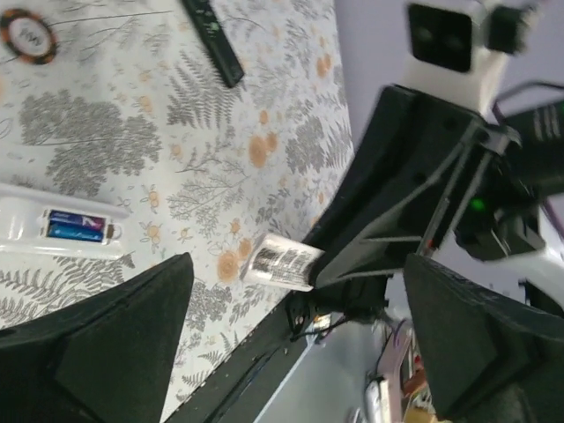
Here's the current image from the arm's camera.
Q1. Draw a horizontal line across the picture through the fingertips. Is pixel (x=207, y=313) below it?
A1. Yes.

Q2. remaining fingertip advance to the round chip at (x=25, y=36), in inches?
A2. 8.1in.

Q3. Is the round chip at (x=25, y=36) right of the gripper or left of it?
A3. Left.

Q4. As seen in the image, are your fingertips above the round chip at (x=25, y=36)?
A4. No.

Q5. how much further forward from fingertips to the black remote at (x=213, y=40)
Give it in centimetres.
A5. 37.0cm.

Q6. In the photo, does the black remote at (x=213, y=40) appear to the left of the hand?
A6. Yes.

